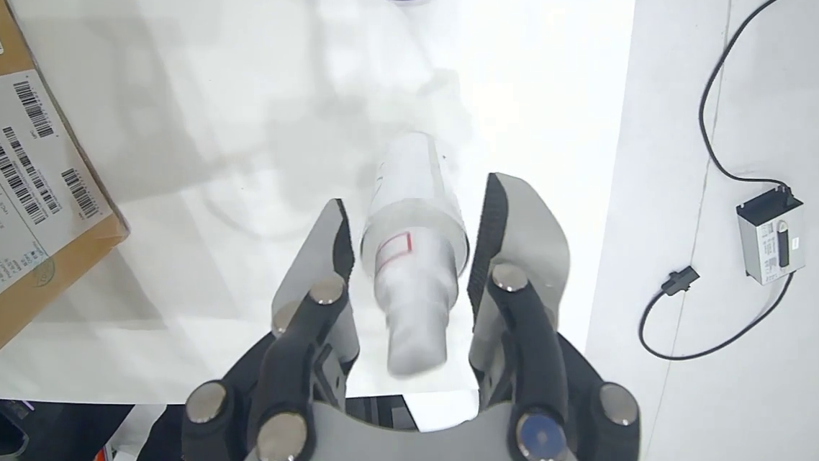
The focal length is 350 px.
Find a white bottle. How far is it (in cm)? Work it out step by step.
Position in the image: (414, 240)
Opposite edges: (363, 266), (467, 240)
Apparent size = sqrt((467 - 363)^2 + (266 - 240)^2) = 107 px
True size: about 3.4 cm
Distance = focal length * true size / apparent size = 350 * 3.4 / 107 = 11.1 cm
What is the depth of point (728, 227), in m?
0.899
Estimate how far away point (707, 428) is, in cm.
131.3
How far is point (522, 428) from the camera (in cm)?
5.9
